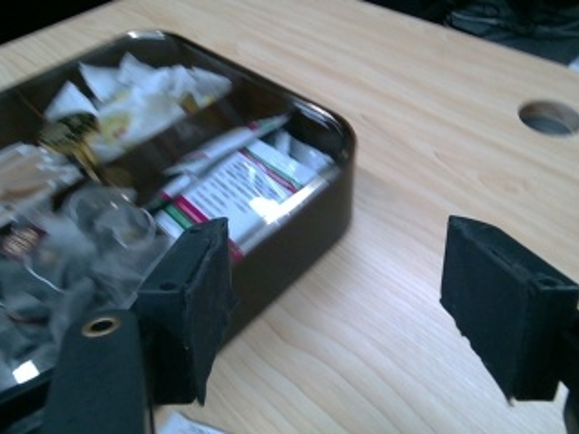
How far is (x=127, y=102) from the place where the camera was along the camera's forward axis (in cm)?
28.9

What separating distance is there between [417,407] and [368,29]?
1.307 feet

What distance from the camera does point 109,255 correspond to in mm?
202

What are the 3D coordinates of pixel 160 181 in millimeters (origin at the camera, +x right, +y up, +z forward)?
(-92, 25, 284)

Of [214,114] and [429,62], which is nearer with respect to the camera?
[214,114]

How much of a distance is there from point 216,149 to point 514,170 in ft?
0.718

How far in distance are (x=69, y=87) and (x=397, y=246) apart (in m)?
0.283

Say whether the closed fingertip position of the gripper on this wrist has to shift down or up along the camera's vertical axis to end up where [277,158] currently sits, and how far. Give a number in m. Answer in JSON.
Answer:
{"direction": "up", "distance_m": 0.042}

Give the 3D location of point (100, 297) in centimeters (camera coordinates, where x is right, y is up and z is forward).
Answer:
(-9.1, -3.9, 19.3)

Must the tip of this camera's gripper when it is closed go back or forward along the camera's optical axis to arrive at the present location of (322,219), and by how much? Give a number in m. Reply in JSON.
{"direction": "forward", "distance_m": 0.117}

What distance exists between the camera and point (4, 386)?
16.7 cm

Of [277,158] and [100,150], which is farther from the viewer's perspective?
[100,150]

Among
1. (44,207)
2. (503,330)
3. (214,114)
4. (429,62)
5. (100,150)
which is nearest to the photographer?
(503,330)

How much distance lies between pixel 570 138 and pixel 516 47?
158.7cm

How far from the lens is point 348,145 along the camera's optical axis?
22.7cm

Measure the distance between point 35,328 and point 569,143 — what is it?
0.377 m

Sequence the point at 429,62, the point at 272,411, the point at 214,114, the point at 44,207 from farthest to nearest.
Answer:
the point at 429,62
the point at 214,114
the point at 44,207
the point at 272,411

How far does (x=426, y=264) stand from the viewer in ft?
0.803

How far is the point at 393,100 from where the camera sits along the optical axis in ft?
1.168

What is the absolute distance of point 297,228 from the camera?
21.1 centimetres

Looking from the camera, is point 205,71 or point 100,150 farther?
point 205,71

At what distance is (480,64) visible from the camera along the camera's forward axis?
0.382 m

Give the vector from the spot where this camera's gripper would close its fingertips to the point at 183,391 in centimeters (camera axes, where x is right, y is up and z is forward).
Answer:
(-3.2, -2.4, -4.2)

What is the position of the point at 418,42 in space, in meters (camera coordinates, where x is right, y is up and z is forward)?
(0.140, 0.188, 0.418)

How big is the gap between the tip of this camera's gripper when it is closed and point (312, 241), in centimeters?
12.1

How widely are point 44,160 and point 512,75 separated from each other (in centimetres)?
40.7

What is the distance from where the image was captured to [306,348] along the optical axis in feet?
0.718
